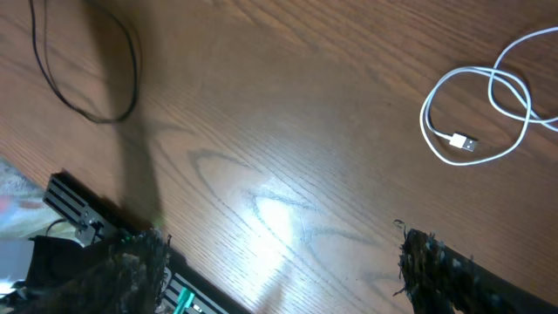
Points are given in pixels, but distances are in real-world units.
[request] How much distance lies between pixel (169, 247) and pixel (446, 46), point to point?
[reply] 488 mm
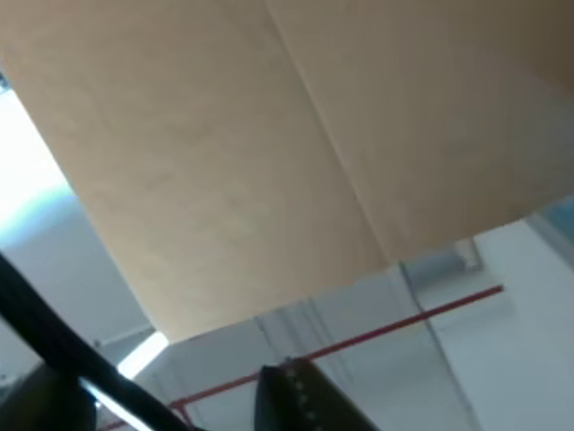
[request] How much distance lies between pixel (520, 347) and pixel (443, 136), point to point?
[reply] 2093 mm
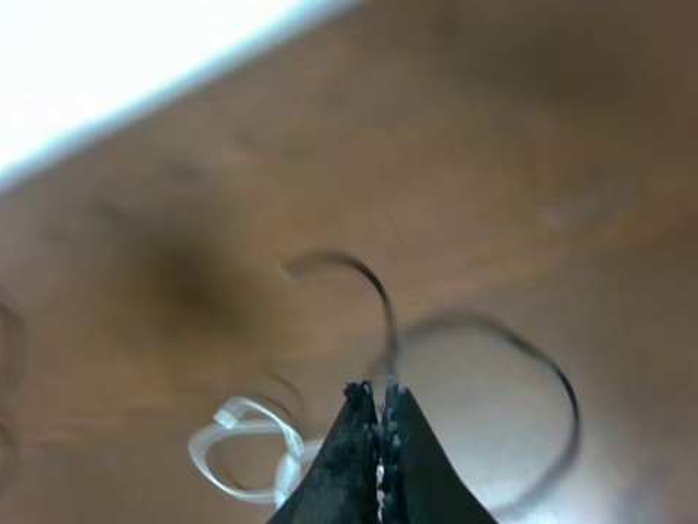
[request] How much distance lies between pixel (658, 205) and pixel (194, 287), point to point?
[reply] 462 mm
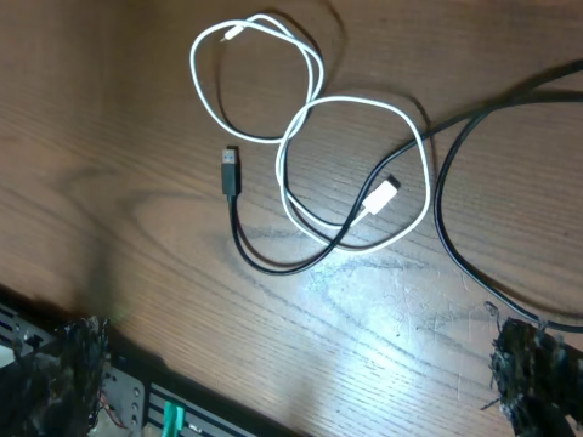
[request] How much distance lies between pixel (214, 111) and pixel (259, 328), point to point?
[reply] 200 mm
